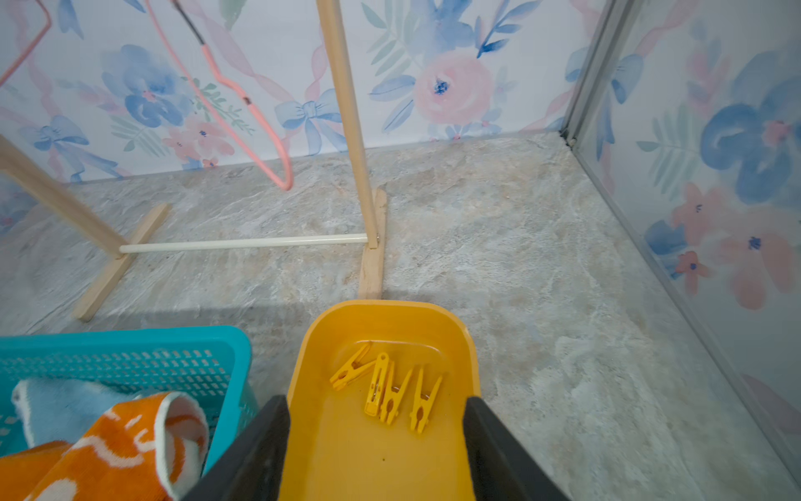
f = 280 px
Shift the hand to face the yellow tray at <360, 454>: how much over and up or down in inches?
0.9 inches to the left, 7.7 inches down.

Quick one: fingertip distance to the orange towel at <121, 442> in inches?
9.7 inches.

If the end effector travels 8 inches straight along where it's pointed, does it stop short of the yellow tray at <360, 454>?
No.

